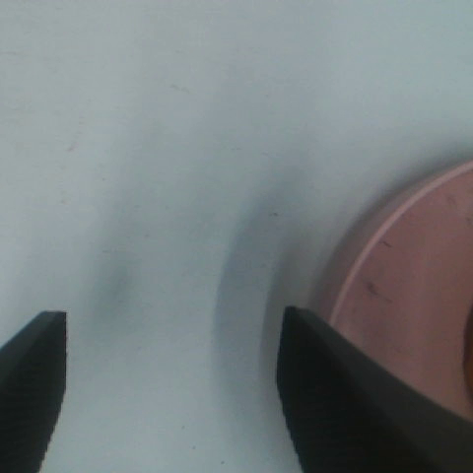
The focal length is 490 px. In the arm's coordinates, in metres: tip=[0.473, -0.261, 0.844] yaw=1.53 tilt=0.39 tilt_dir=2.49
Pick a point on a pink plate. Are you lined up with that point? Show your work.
Pink plate: pixel (421, 286)
Spot straight below the gripper: (118, 280)
Error right in the picture ≈ 0.141 m
Error up in the picture ≈ -0.005 m
Picture right, in the arm's axes = (cos(yaw), sin(yaw)) = (cos(1.53), sin(1.53)) = (0.041, 0.999)
Picture up, in the arm's axes = (-sin(yaw), cos(yaw)) = (-0.999, 0.041)
Move = error right × picture right + error up × picture up = 0.141 × (0.041, 0.999) + (-0.005) × (-0.999, 0.041) = (0.011, 0.141) m
Goal = tip + move = (0.473, -0.261) + (0.011, 0.141) = (0.484, -0.120) m
Length of the move = √(0.011² + 0.141²) = 0.141 m
Lined up (within 0.02 m)? 0.141 ≥ 0.02, so no
